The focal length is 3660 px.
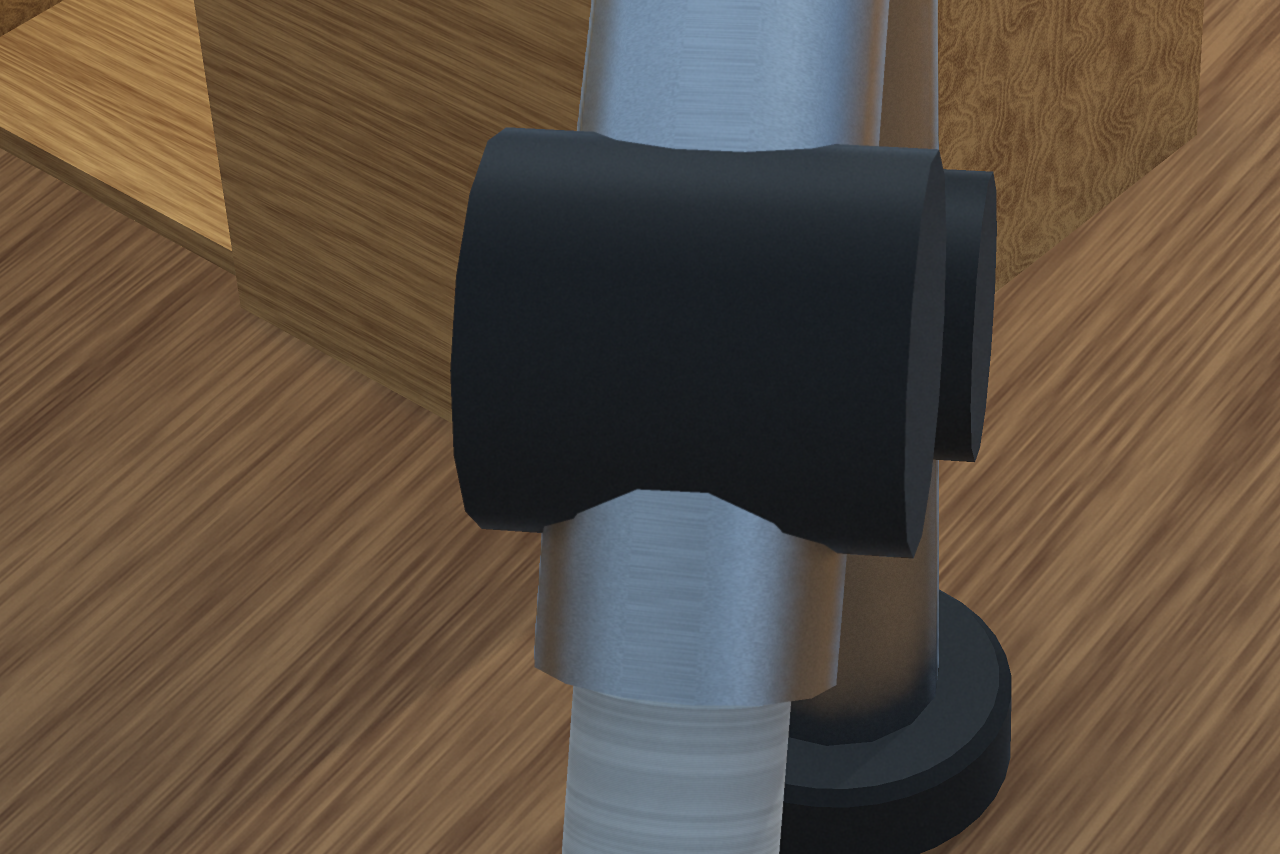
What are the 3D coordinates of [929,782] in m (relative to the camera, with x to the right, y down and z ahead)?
(0.089, 0.110, 1.128)

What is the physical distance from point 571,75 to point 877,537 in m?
0.46

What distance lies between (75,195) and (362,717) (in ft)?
1.09

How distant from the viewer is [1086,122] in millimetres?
1371

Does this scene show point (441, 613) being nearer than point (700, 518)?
No

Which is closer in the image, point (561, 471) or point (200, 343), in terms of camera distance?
point (561, 471)

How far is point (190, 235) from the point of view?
141.1cm

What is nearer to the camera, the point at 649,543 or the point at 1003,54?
the point at 649,543

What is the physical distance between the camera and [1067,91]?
4.432 ft

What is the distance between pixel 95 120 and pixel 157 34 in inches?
2.51

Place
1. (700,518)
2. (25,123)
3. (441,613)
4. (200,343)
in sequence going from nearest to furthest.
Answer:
(700,518) < (441,613) < (200,343) < (25,123)

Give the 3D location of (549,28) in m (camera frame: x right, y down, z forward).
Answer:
(-0.029, -0.127, 1.162)

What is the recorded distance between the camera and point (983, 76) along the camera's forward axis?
1301mm

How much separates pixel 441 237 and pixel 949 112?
0.610 ft

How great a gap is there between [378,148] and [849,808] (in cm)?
29.8

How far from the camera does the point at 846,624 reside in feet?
3.63

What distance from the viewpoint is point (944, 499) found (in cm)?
128.0

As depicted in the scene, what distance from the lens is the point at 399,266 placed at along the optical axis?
129.3 centimetres

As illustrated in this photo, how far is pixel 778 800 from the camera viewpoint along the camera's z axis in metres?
0.77

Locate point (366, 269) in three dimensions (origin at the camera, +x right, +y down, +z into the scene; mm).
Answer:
(-98, -56, 1309)

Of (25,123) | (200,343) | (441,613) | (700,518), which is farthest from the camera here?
(25,123)

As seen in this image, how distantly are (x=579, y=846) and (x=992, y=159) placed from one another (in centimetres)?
60.8

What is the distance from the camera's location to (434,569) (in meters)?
1.27
